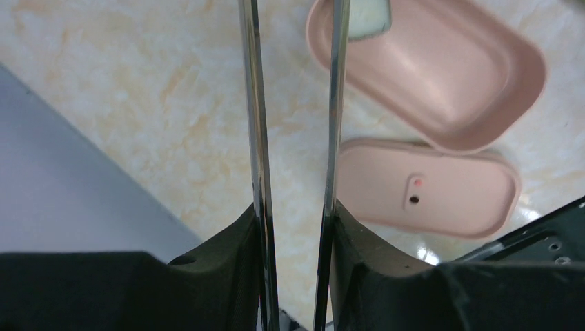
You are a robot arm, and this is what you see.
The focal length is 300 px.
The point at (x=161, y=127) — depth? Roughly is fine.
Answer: about 36 centimetres
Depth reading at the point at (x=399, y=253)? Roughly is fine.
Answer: about 8 centimetres
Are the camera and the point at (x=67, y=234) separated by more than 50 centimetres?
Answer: no
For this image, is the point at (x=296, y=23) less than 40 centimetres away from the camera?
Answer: yes
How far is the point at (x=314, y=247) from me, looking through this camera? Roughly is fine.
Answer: about 39 centimetres
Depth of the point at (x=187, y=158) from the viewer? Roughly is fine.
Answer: about 37 centimetres
